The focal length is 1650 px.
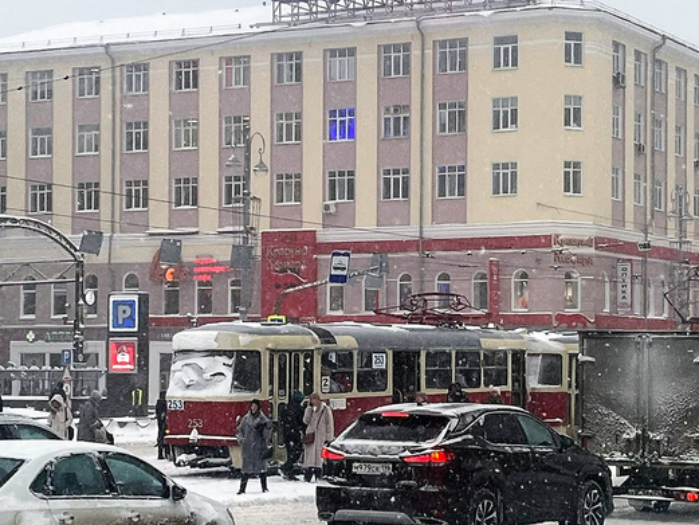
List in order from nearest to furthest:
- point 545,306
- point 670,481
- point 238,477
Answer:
point 670,481, point 238,477, point 545,306

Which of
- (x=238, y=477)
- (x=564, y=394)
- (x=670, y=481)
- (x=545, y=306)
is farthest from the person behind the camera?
(x=545, y=306)

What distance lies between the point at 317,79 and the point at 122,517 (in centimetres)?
5581

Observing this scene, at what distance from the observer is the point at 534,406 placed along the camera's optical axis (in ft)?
131

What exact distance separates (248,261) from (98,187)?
20.5 m

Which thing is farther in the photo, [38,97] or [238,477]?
[38,97]

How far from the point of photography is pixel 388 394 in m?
33.6

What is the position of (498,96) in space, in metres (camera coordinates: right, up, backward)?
(5.93, 6.63, -65.74)

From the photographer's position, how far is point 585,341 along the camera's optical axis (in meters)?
23.1

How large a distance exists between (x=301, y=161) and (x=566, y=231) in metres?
11.8

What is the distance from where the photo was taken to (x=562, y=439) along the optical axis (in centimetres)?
1944

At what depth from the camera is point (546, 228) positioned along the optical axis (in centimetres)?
6437

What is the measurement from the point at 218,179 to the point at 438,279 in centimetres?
1058

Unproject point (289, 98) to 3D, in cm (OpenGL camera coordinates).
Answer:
(-253, 686, -6899)

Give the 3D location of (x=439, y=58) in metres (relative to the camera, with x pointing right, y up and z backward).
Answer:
(3.64, 8.26, -66.77)

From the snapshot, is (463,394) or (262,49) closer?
(463,394)

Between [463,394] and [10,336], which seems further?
[10,336]

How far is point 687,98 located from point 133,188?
24.8 metres

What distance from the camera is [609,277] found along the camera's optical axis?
6603 cm

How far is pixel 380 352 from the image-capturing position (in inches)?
1318

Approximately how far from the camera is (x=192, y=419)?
99.7 ft

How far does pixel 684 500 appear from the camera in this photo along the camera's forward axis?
72.8 ft

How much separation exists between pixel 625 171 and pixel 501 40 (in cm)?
766
